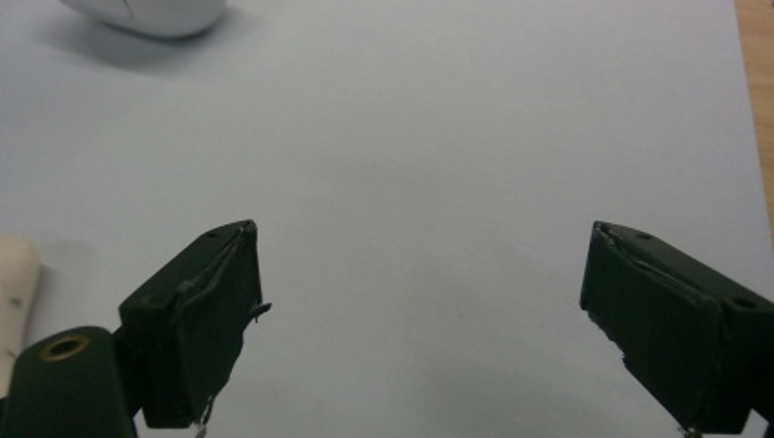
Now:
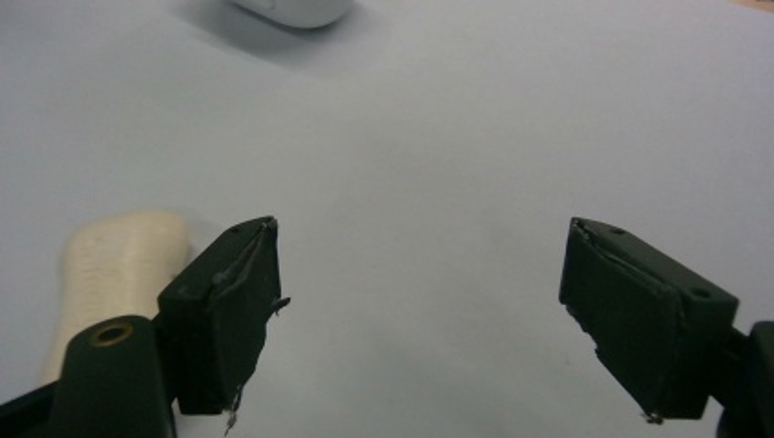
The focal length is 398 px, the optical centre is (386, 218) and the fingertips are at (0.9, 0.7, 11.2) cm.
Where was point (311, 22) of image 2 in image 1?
[181, 30]
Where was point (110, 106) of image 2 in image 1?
out of view
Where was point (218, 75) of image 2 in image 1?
[82, 93]
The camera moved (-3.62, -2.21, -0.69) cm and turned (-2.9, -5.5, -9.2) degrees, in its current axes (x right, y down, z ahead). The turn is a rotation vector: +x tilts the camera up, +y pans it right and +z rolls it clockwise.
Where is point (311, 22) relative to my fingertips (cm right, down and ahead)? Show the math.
Match in image 1: (181, 30)
Lens distortion: small
Corrected for the turn = (181, 30) rotated by (2.9, 5.5, 9.2) degrees = (255, -14)
Parallax in x = 255 - 311 = -56 px
Pixels from centre = 255 - 386 = -131 px
Depth = (focal length · move right - pixels from centre · move ahead) / parallax = (398 · (-3.62) - (-131) · (-0.69)) / (-56) = (-1440.76 - 90.39) / (-56) = -1531.15 / (-56) = 27.3 cm
Right of the camera = (x - centre x) · depth / focal length = (311 - 386) · 27.3 / 398 = -5.1 cm
Down from the camera = (y - centre y) · depth / focal length = (22 - 218) · 27.3 / 398 = -13.4 cm
From the fingertips = (right, down, depth) - fingertips = (-5.1, -13.4, 27.3) - (0.9, 0.7, 11.2) = (-6.0, -14.1, 16.1) cm
Would the fingertips close on that exact spot? no
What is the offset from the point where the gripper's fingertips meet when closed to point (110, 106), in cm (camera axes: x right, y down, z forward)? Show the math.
Match in image 1: out of view, so can't triangulate
Depth by eye ≈ 24.4 cm
Right of the camera ≈ -17.1 cm
Down from the camera ≈ -6.9 cm
From the fingertips = (right, down, depth) - fingertips = (-17.1, -6.9, 24.4) - (0.9, 0.7, 11.2) = (-18.0, -7.6, 13.2) cm
Would the fingertips close on that exact spot? no
